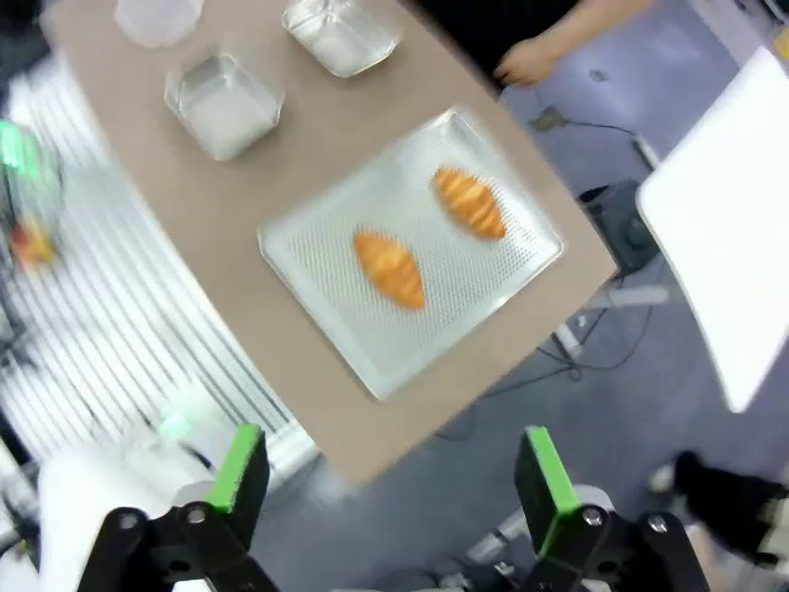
width of the croissant @ (470, 200), in mm? Just the number. 69
How long would the croissant @ (470, 200) be if I held it up to a ruler, in mm? Just the number. 126
Please tell me the depth of the tray @ (387, 342) as seen from the camera. In mm, please. Just the number. 660
